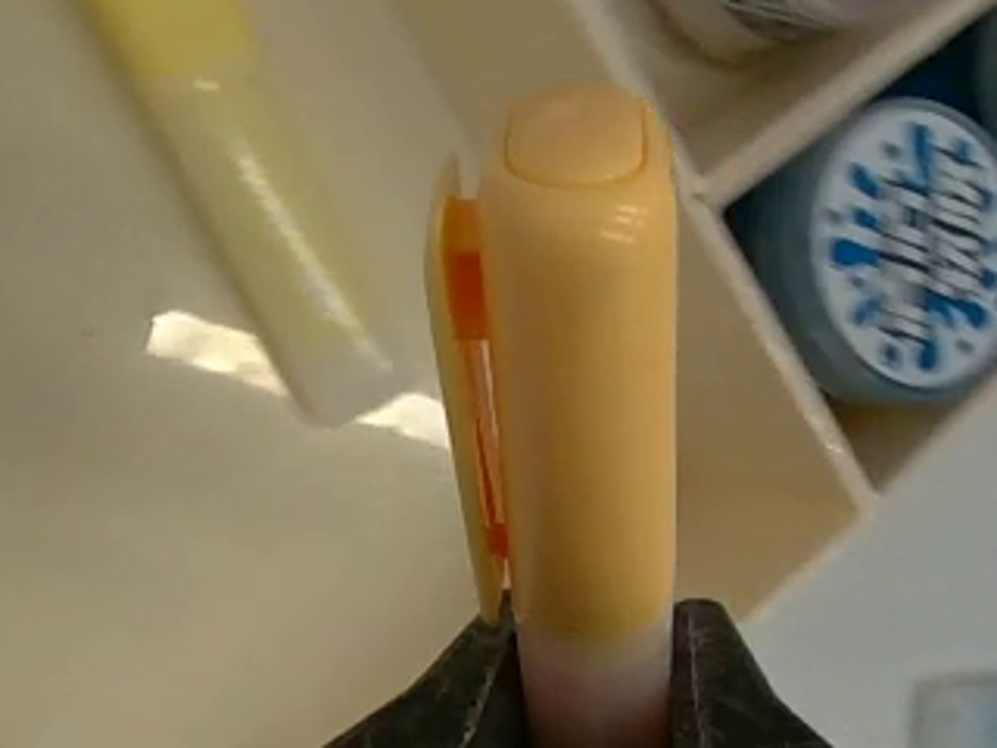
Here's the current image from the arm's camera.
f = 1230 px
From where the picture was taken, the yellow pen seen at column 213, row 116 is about 23.8 cm away.
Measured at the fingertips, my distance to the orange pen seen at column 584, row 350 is 6.8 cm.
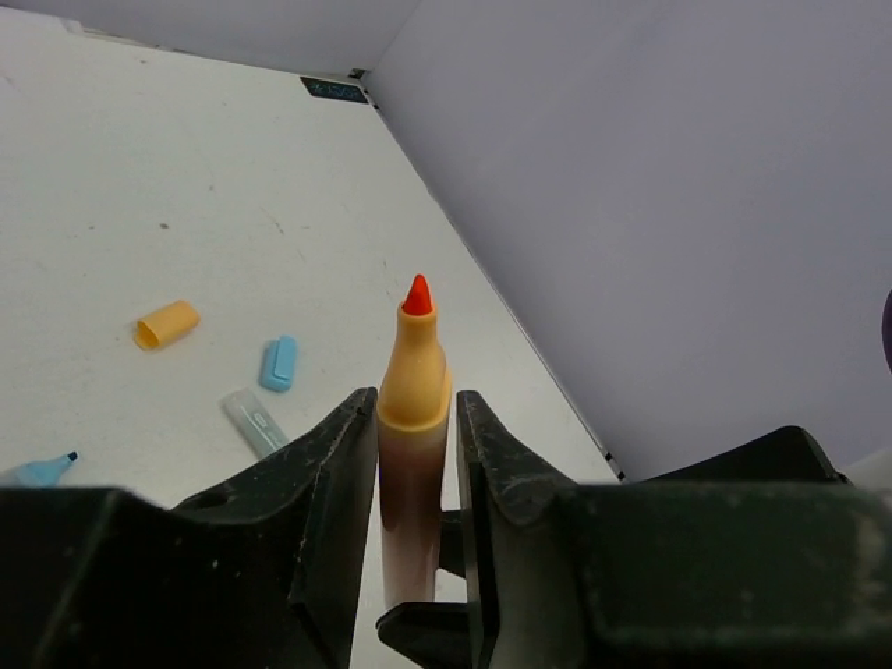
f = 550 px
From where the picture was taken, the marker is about 10.5 cm away.
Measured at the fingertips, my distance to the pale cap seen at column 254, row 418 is 29.1 cm.
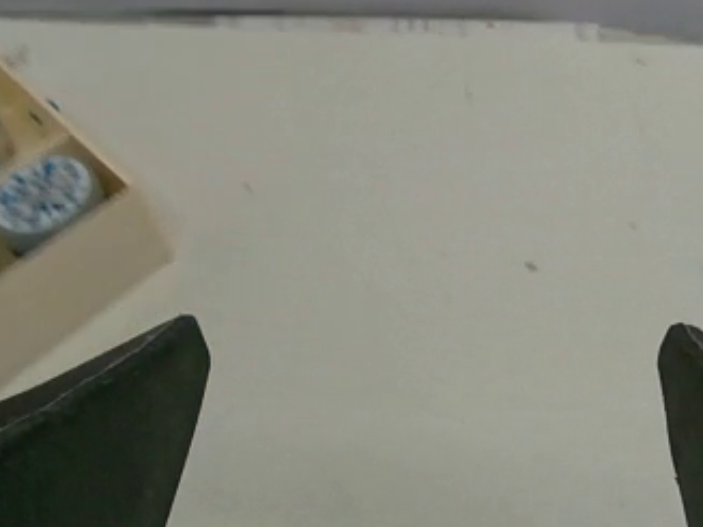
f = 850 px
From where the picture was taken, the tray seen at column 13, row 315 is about 48.1 cm away.
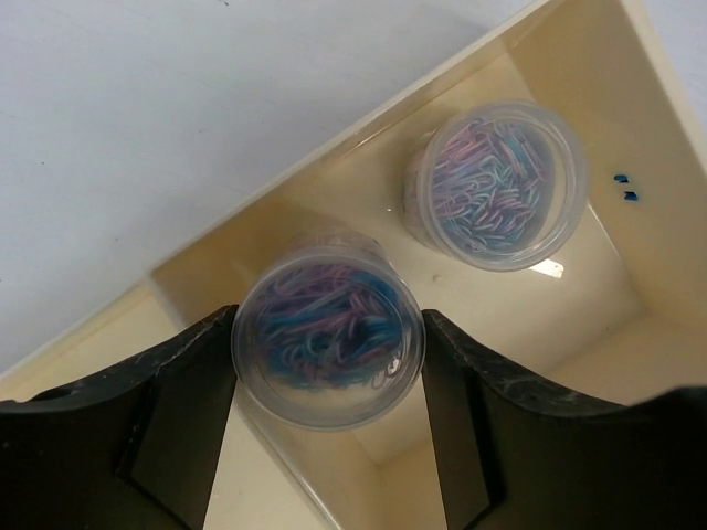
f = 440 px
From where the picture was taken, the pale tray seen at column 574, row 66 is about 15.0 cm away.
